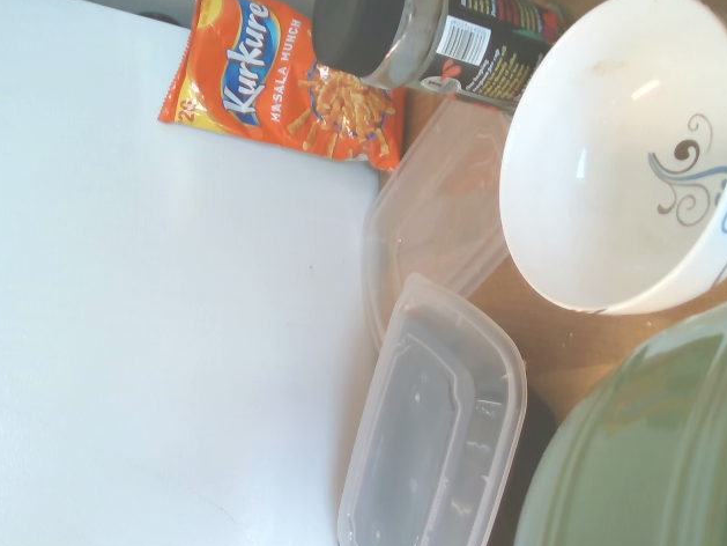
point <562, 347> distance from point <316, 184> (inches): 12.3
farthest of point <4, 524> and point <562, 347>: point <4, 524>
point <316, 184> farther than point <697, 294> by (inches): 14.3
